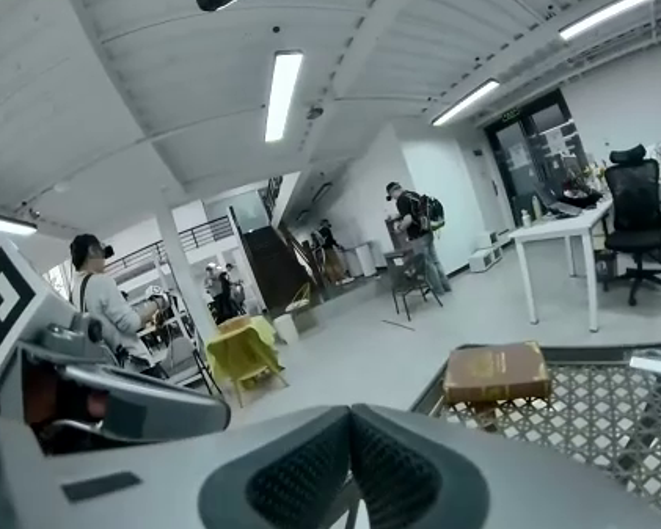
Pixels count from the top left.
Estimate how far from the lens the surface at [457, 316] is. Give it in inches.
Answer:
The camera is 87.2 in from the surface at [457, 316].
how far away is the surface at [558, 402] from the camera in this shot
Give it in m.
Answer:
Somewhere near 0.291 m.
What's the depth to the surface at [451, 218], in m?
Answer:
About 3.706 m from the camera.
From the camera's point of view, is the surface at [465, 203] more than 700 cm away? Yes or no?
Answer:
No.
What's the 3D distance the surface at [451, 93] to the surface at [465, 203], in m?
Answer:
Just about 1.857 m.
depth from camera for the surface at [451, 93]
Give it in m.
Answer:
Depth: 3.033 m.
